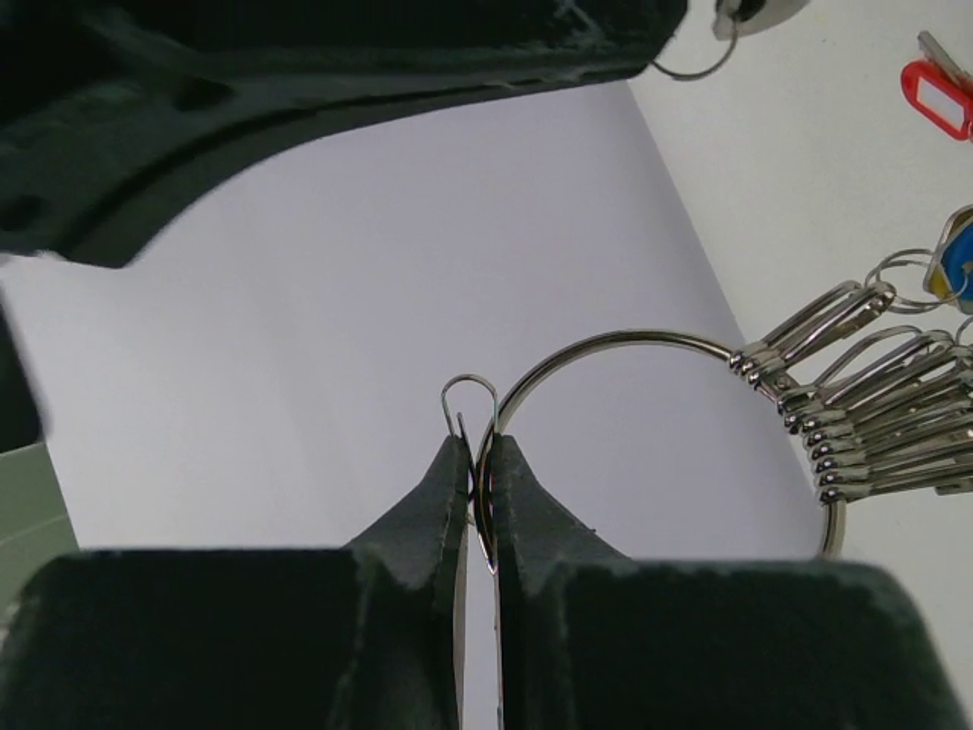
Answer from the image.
fingertip distance (the red tag):
27.0 cm
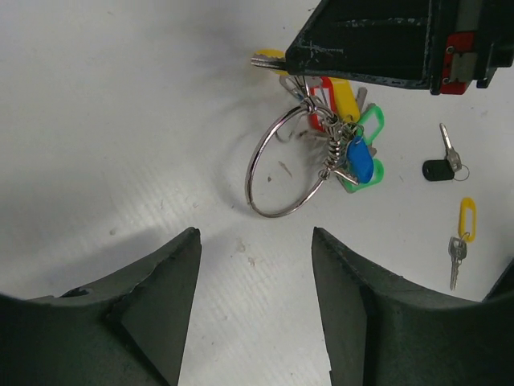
fingertip distance (the silver key at <452, 156>):
28.0 cm
